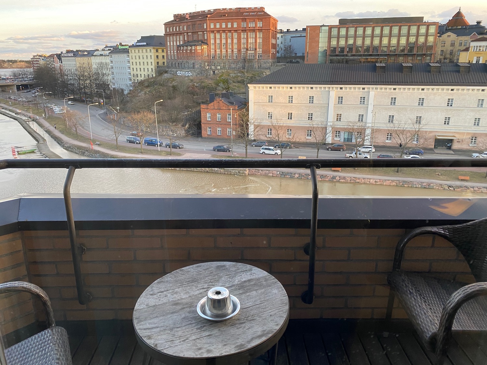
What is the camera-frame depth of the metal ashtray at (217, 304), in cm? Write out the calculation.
Opposite edges: (196, 306), (240, 306)
Actual size parallel to the image plane ~ 11.2 cm
Size in the image = 240 - 196 = 44 px
Focal length ~ 320 px
Depth = focal length * actual size / size in the image = 320 * 11.2 / 44 = 81.5 cm
